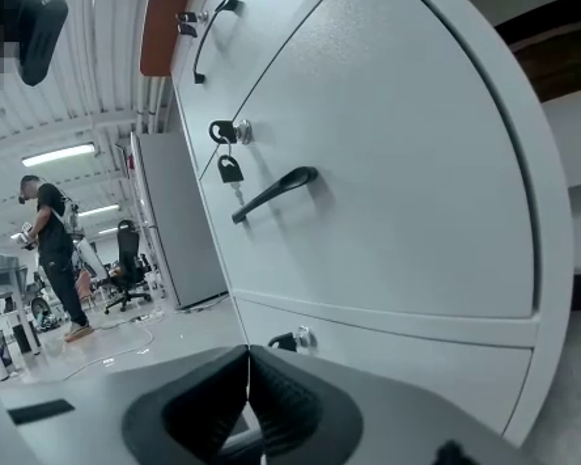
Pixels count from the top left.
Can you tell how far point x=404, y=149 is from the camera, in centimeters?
8.0 centimeters

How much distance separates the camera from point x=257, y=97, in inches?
5.5 inches

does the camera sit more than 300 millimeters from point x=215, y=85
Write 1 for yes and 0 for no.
0

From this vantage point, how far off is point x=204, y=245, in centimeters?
147.5 centimeters

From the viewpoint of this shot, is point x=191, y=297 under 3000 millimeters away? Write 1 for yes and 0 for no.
1

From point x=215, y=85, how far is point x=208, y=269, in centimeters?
147.0 centimeters

